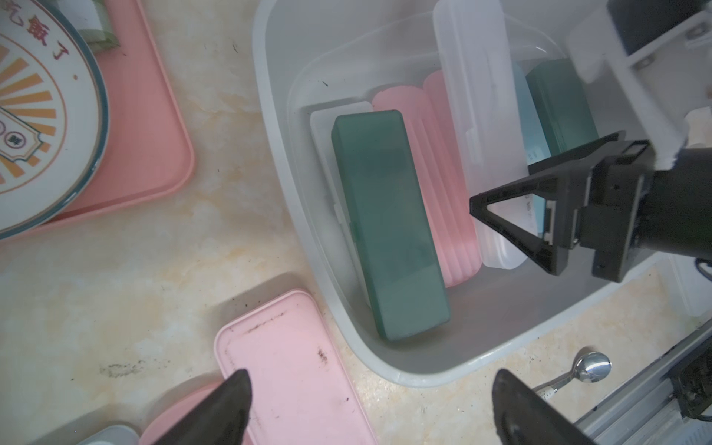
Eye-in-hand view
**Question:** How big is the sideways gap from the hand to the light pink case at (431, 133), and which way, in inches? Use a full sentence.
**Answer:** The sideways correction needed to align the end effector with the light pink case at (431, 133) is 3.1 in to the right.

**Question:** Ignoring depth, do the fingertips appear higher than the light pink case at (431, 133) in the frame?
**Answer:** No.

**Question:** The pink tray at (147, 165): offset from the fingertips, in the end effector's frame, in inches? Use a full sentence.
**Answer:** In the end effector's own frame, reaching the pink tray at (147, 165) takes a move of 7.8 in to the left, 1.5 in up and 6.6 in forward.

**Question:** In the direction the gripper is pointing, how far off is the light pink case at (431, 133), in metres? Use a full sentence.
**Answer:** The approach-axis offset between the TCP and the light pink case at (431, 133) is 0.238 m.

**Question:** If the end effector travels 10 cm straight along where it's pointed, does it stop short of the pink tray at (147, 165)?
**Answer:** yes

